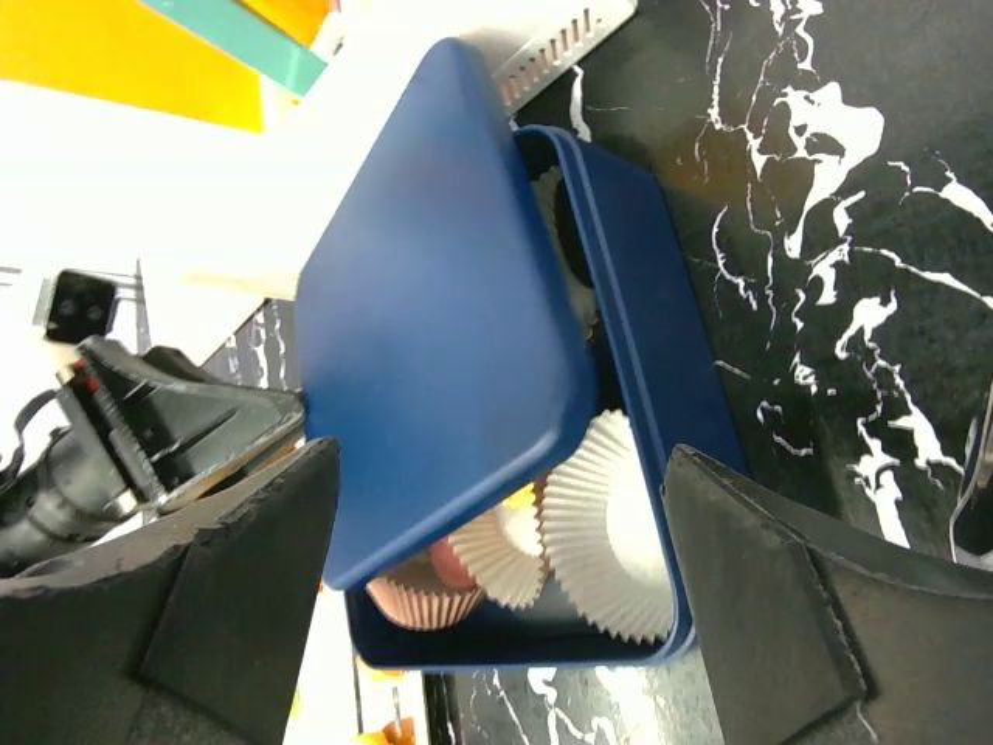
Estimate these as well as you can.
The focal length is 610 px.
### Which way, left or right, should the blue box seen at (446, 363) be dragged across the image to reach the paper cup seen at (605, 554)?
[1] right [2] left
1

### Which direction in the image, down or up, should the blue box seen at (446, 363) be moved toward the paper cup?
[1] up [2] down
2

